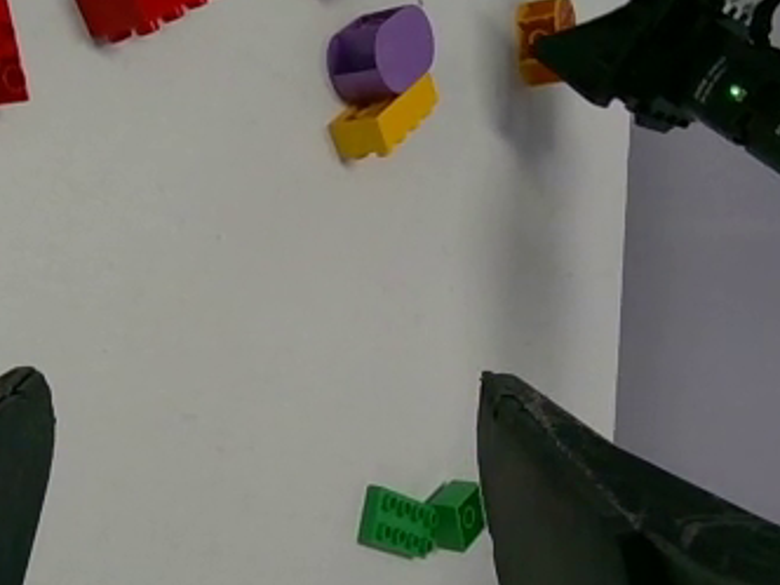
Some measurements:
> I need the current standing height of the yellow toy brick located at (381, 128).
It's 31 mm tall.
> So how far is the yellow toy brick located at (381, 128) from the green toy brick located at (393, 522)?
Roughly 222 mm in a straight line.
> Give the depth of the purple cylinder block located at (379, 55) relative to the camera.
The purple cylinder block located at (379, 55) sits about 478 mm away.
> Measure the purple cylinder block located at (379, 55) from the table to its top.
It stands 32 mm high.
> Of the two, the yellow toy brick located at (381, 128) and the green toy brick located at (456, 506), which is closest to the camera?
That's the yellow toy brick.
